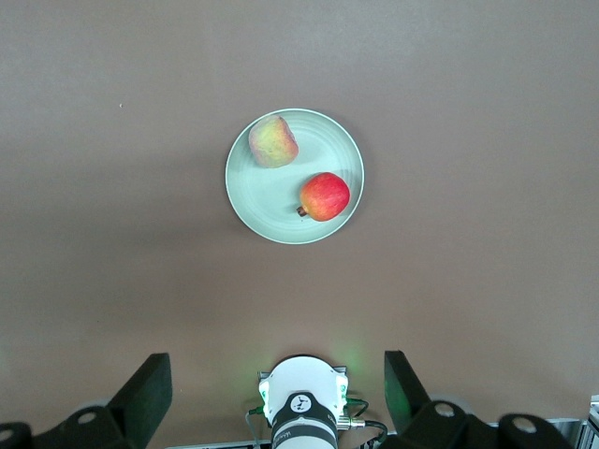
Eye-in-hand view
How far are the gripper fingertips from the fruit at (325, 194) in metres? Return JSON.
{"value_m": 0.398}

